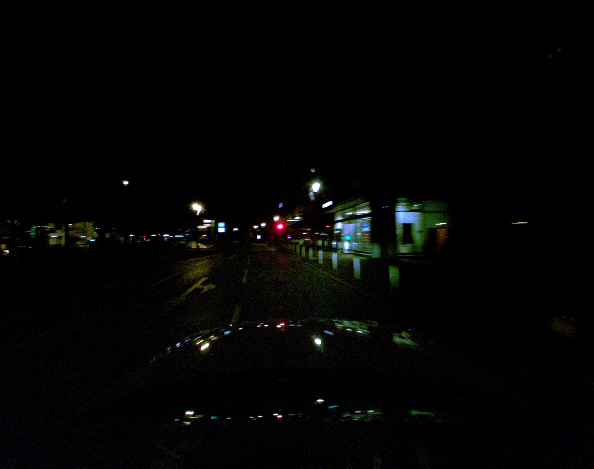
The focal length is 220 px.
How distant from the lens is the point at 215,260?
15643 millimetres

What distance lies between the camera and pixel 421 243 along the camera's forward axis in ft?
43.5

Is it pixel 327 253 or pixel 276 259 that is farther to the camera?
pixel 327 253

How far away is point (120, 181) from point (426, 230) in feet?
62.5

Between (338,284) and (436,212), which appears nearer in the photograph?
(338,284)

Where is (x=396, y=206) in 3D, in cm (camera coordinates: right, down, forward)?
(547, -151, 1272)

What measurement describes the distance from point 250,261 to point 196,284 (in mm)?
6500

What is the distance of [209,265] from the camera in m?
12.5

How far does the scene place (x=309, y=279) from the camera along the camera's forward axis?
7629mm

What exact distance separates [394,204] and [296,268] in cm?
694

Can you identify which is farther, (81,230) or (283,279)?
(81,230)

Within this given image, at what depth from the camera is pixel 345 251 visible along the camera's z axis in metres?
17.8

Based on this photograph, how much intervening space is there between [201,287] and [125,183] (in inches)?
467

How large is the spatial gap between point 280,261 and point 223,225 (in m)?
22.8

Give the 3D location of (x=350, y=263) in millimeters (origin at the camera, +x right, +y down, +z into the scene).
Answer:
(2497, 1472, 11120)

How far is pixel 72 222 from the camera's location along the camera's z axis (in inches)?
432

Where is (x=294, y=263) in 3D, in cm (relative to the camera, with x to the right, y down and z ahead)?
(-35, 165, 1246)

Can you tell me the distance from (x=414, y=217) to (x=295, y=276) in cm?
953

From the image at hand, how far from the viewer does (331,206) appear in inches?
629

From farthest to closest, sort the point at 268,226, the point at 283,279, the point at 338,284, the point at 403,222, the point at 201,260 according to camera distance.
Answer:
the point at 268,226
the point at 201,260
the point at 403,222
the point at 283,279
the point at 338,284

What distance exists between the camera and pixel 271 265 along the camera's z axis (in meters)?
11.6

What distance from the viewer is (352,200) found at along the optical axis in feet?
42.3

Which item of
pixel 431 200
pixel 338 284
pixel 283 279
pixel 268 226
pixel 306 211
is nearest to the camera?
pixel 338 284
